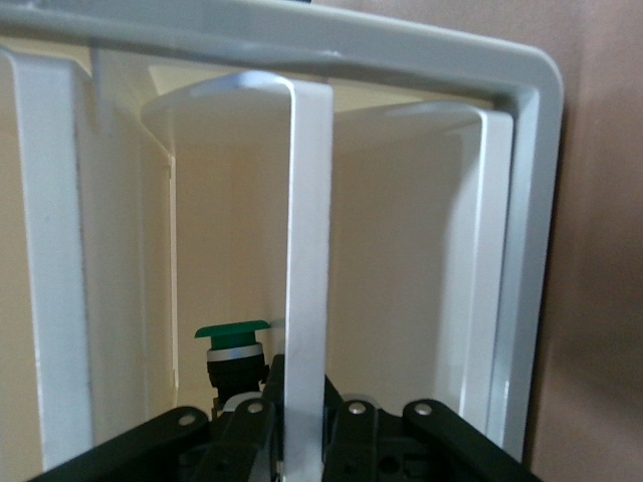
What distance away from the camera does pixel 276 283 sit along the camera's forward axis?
21.5 centimetres

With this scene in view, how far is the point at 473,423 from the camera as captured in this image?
5.88 inches

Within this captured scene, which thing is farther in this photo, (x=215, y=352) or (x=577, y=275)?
(x=215, y=352)

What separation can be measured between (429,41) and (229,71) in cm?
6.0

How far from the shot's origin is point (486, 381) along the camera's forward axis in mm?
146

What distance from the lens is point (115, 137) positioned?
0.439ft

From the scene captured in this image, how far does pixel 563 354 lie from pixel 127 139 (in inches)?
7.13

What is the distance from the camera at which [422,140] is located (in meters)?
0.174

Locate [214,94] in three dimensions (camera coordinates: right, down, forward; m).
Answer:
(-0.035, -0.047, 0.122)

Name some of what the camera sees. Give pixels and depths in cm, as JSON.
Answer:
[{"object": "drawer", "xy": [306, 272], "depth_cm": 11.5}, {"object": "button", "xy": [233, 342], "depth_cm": 22.9}]

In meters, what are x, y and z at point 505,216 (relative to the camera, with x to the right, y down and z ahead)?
(0.065, -0.010, 0.139)

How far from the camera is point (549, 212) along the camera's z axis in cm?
13.8

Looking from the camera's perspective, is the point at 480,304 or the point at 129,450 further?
the point at 480,304

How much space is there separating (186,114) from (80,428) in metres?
0.118

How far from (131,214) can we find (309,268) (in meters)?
0.089

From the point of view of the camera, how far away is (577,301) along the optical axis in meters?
0.131

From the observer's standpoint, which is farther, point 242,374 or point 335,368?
point 335,368

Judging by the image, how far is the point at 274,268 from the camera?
8.69 inches
